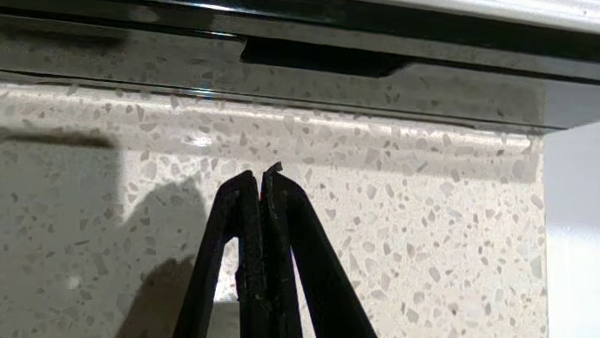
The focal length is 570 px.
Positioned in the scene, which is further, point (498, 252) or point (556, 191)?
point (556, 191)

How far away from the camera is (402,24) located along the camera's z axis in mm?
141

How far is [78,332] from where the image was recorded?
6.46 inches

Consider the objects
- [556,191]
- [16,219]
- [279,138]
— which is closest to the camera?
[16,219]

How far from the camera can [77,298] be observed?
166 mm

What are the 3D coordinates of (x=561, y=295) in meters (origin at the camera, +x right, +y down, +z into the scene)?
(0.165, 0.082, 0.383)

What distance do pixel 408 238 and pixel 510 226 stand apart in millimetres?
42

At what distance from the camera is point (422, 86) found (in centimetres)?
17.5

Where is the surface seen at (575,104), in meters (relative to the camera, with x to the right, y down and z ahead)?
(0.082, -0.019, 0.189)

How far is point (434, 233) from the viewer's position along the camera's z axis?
21.1cm

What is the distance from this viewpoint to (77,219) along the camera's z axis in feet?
0.56

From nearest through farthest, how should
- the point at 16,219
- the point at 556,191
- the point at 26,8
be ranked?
the point at 26,8 → the point at 16,219 → the point at 556,191

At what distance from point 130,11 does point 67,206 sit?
7.4cm

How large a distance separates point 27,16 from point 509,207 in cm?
17.8

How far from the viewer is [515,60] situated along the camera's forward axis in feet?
0.51

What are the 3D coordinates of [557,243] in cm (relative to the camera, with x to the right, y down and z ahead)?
(16.5, 5.0, 39.3)

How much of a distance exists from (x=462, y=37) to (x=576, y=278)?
30.0cm

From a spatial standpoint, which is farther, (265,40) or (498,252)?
(498,252)

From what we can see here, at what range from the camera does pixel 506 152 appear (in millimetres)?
227

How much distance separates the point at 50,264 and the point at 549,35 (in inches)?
5.97

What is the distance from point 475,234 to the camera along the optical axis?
0.710ft

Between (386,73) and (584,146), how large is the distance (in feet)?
0.99

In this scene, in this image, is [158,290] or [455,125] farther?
[455,125]
